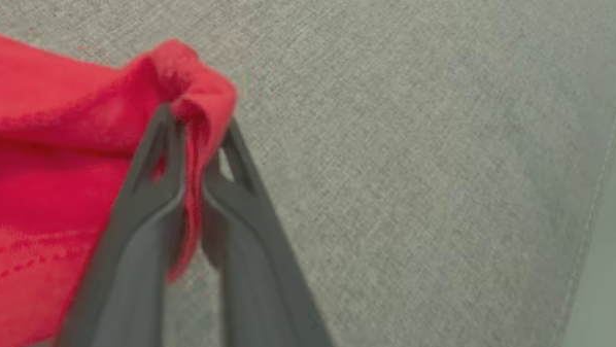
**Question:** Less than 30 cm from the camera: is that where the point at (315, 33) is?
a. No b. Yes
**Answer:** b

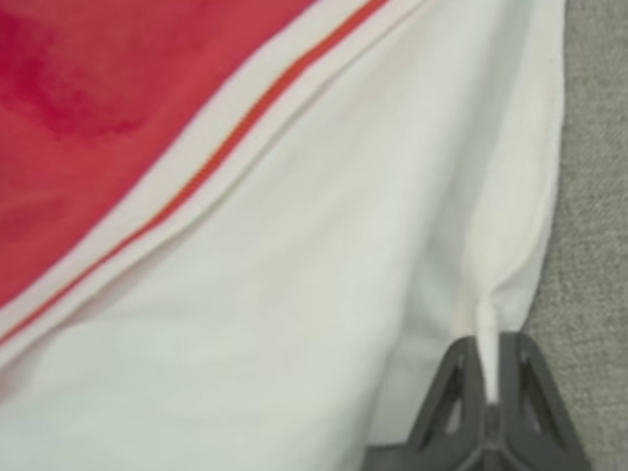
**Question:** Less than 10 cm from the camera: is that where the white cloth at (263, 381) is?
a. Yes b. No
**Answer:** a

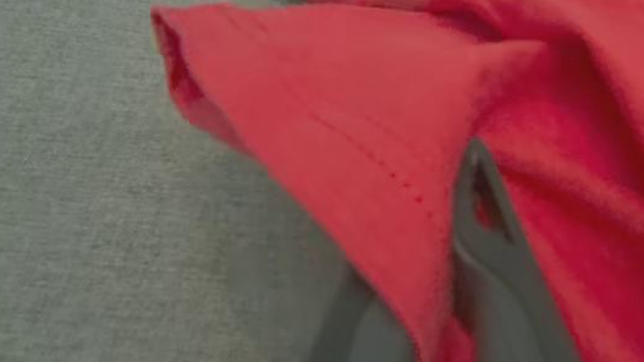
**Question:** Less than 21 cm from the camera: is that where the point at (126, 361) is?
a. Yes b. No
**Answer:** a

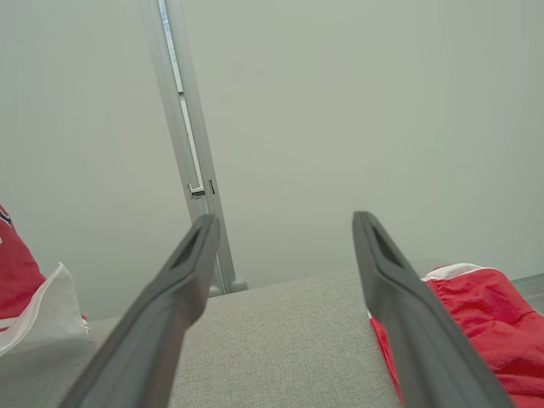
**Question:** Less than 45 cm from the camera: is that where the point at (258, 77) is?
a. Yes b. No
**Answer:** b

